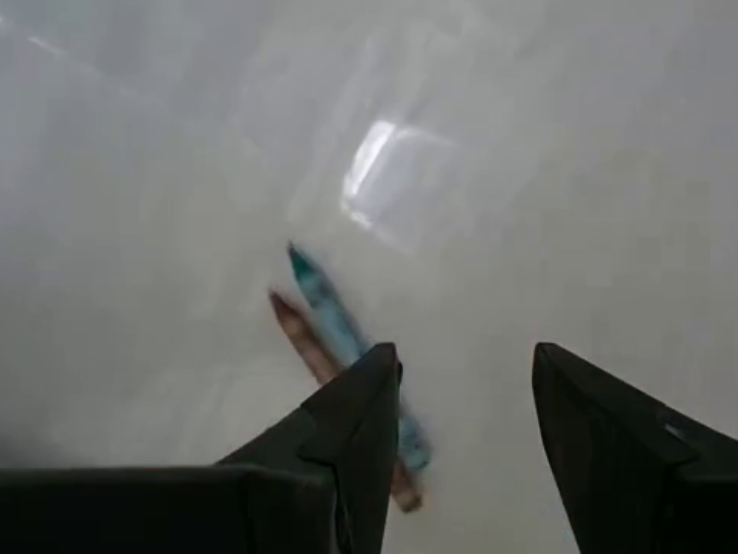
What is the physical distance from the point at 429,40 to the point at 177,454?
173 mm

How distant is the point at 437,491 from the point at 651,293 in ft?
0.314

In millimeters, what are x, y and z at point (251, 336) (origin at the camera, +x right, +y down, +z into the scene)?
(-41, 21, 182)

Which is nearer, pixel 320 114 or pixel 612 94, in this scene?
pixel 612 94

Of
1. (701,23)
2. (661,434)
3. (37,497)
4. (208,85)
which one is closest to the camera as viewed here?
(37,497)

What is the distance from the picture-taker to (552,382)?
8.9 cm

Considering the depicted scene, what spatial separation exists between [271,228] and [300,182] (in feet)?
0.063

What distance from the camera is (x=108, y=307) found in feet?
0.645

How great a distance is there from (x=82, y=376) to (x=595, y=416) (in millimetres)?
193

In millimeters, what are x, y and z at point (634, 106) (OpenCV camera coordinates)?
(82, -53, 147)

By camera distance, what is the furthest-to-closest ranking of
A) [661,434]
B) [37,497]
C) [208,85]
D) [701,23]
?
[208,85] > [701,23] > [661,434] > [37,497]

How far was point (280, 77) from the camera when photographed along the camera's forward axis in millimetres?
175

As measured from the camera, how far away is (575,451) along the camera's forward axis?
0.080 metres

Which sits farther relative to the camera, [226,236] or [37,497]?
[226,236]

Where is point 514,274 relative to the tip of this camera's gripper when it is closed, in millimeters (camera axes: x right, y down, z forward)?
(26, -21, 50)

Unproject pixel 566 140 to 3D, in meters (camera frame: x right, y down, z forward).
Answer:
(0.063, -0.043, 0.152)

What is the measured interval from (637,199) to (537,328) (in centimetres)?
5.1

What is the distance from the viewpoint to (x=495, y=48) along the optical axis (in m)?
0.157

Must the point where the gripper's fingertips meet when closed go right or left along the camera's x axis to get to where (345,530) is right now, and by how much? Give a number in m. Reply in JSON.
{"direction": "left", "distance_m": 0.024}

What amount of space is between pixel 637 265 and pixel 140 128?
0.585 feet

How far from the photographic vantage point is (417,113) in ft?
0.538

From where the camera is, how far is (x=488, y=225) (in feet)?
0.522

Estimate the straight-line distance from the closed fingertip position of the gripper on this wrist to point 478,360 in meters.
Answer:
0.056

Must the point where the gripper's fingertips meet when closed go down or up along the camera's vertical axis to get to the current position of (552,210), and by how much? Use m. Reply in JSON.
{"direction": "up", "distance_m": 0.041}

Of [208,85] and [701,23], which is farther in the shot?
[208,85]

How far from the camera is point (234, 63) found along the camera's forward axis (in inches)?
7.06

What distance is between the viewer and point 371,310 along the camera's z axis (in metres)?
0.170
